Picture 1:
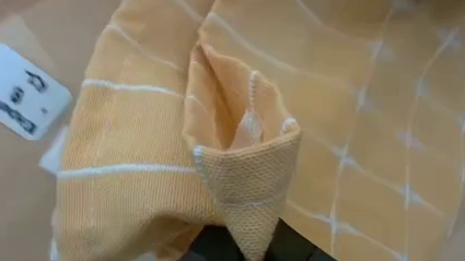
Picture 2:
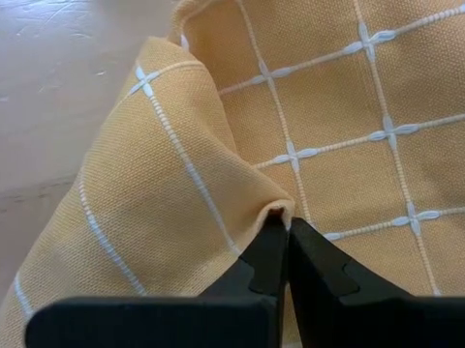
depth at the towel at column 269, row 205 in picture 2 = 10.8 centimeters
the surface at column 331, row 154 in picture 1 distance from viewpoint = 20.4 centimeters
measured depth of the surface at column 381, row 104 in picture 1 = 22.3 centimeters
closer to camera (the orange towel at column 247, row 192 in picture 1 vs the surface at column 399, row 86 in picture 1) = the orange towel at column 247, row 192 in picture 1
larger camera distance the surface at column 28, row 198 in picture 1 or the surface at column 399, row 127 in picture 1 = the surface at column 399, row 127 in picture 1
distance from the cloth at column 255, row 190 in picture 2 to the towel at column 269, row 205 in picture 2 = 0.7 centimeters
